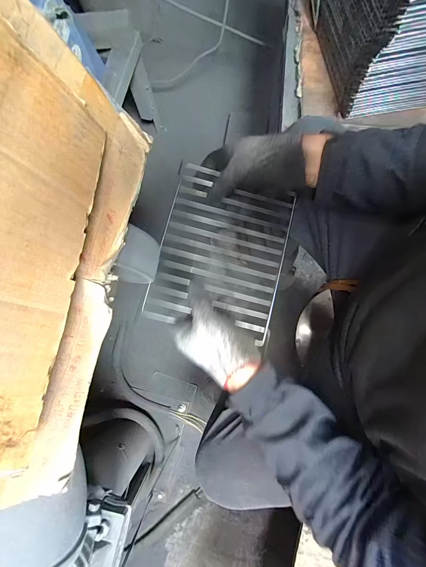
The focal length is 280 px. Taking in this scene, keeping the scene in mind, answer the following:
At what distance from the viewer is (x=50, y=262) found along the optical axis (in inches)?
8.01

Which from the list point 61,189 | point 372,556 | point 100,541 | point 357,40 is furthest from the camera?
point 357,40

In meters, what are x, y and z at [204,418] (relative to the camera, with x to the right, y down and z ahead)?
(-0.027, 0.436, 0.899)

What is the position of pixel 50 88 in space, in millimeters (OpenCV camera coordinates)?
(-123, -148, 212)

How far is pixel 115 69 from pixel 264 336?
2.774 feet

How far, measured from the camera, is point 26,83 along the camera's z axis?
0.642 feet

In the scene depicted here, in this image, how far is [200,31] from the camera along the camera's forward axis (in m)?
1.07

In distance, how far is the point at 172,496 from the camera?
2.858 feet

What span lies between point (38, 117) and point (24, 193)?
5.9cm

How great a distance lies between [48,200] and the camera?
206 mm

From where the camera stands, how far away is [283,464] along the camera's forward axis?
0.32 metres

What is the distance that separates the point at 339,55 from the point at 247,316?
0.53 metres

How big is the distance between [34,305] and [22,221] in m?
0.06

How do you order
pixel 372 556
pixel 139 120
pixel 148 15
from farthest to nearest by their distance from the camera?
pixel 148 15, pixel 139 120, pixel 372 556

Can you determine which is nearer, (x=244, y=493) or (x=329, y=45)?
(x=244, y=493)

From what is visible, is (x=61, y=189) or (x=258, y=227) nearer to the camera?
(x=61, y=189)

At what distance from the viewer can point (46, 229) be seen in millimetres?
203

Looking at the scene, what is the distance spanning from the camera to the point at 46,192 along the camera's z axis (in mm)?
204

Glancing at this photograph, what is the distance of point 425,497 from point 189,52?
1467mm

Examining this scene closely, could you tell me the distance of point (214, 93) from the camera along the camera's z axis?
40.72 inches

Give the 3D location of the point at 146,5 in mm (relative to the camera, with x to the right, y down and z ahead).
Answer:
(-251, -1054, 1058)

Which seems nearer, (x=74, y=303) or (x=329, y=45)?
(x=74, y=303)

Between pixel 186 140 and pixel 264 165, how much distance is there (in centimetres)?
87.3
